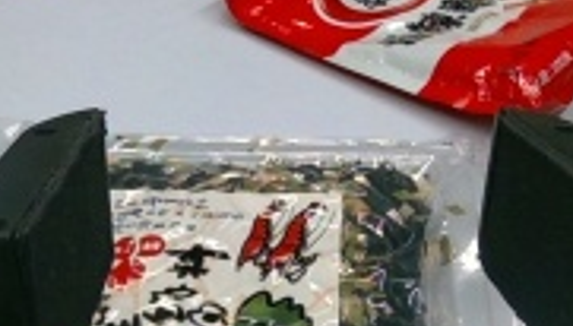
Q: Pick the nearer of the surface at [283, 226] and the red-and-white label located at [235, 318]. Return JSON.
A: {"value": "red-and-white label located at [235, 318]"}
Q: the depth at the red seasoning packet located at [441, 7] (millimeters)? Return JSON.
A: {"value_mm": 395}
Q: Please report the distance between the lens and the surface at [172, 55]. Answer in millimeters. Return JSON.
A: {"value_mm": 386}
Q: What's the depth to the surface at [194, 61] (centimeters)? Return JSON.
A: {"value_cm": 37.9}
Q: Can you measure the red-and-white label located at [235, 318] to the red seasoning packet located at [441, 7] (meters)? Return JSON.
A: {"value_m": 0.244}
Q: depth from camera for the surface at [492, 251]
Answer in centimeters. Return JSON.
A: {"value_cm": 10.8}
